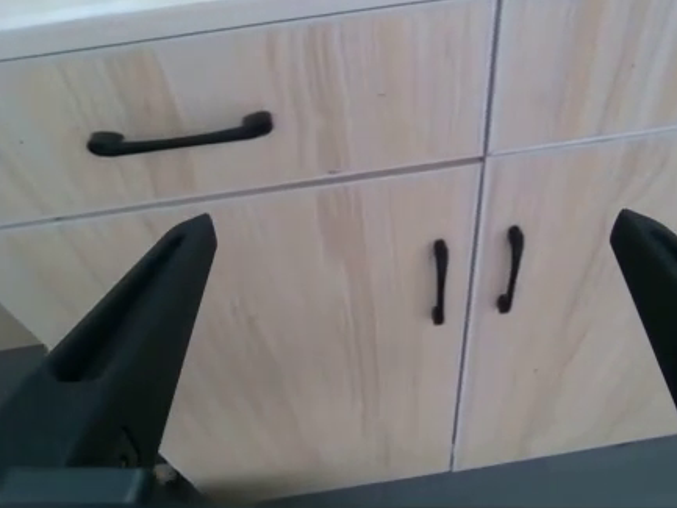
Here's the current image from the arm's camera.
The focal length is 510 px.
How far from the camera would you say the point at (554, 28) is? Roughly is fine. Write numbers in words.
Three hundred thirty-six millimetres
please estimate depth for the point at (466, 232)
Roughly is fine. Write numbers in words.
Four hundred ninety-nine millimetres
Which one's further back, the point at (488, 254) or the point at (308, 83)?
The point at (488, 254)
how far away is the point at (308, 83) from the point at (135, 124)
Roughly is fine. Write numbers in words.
One hundred twenty-four millimetres
